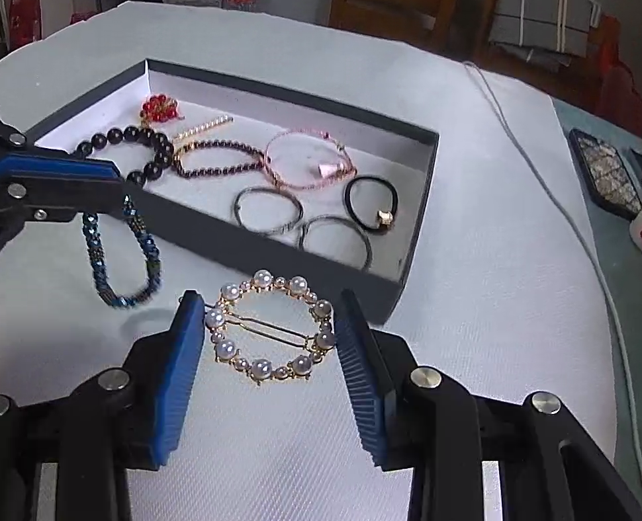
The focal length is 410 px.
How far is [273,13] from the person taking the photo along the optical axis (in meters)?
1.260

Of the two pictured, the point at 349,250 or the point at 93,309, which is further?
the point at 349,250

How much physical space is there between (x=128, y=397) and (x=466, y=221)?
285 millimetres

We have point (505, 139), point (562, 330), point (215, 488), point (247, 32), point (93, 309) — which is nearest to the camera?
point (215, 488)

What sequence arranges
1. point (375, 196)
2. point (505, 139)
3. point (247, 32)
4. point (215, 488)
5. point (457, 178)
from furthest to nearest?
point (247, 32)
point (505, 139)
point (457, 178)
point (375, 196)
point (215, 488)

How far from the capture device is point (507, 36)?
3.025 ft

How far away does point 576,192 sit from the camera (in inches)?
14.21

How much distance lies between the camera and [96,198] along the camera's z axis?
0.142 m

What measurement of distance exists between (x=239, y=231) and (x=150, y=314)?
0.070m

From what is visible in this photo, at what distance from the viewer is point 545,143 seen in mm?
417

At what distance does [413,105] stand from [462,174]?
0.414 ft

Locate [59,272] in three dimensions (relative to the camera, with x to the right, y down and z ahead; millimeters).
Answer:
(-163, 13, 219)

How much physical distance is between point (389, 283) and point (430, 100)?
1.058 ft

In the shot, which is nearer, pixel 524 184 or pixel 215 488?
pixel 215 488

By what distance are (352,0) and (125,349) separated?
1.293 m

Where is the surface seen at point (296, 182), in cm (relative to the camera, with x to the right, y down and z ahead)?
(-1.8, -5.9, 30.3)

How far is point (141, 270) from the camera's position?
0.764 feet

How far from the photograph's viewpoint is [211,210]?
0.892 ft

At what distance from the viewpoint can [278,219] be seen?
0.276 metres

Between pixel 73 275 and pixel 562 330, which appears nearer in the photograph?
pixel 73 275

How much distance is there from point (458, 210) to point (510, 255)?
0.187 feet

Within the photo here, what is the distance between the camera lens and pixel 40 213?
0.123m

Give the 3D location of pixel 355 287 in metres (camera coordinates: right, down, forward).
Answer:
(0.018, 0.014, 0.214)
